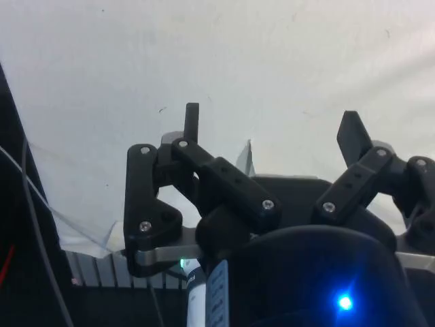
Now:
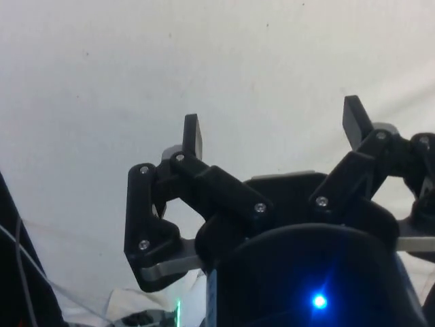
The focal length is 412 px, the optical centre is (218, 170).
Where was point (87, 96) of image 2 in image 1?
[111, 10]
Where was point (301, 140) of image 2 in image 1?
[332, 80]
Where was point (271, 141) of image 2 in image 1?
[301, 78]
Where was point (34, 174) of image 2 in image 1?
[44, 94]
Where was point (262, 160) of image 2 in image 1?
[288, 98]
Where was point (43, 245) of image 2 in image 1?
[48, 171]
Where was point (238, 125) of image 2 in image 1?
[270, 58]
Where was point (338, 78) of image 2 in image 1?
[384, 15]
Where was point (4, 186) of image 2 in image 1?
[11, 104]
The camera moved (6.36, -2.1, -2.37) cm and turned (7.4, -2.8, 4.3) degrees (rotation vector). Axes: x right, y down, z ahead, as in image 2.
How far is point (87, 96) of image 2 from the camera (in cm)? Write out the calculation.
In image 1: (111, 10)
Lens distortion: small
Corrected for the turn = (111, 10) rotated by (-7.4, 2.8, -4.3) degrees = (127, 77)
Disparity in x = 127 - 87 = 40 px
Pixels from centre = 127 - 218 = -91 px
Depth = (focal length * move right - pixels from centre * move ahead) / disparity = (412 * 6.36 - (-91) * (-2.37)) / 40 = (2620.32 - 215.67) / 40 = 2404.65 / 40 = 60.1 cm
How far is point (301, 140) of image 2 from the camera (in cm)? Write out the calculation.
In image 1: (332, 80)
Lens distortion: small
Corrected for the turn = (332, 80) rotated by (-7.4, 2.8, -4.3) degrees = (346, 125)
Disparity in x = 346 - 301 = 45 px
Pixels from centre = 346 - 218 = 128 px
Depth = (focal length * move right - pixels from centre * move ahead) / disparity = (412 * 6.36 - 128 * (-2.37)) / 45 = (2620.32 - (-303.36)) / 45 = 2923.68 / 45 = 65.0 cm
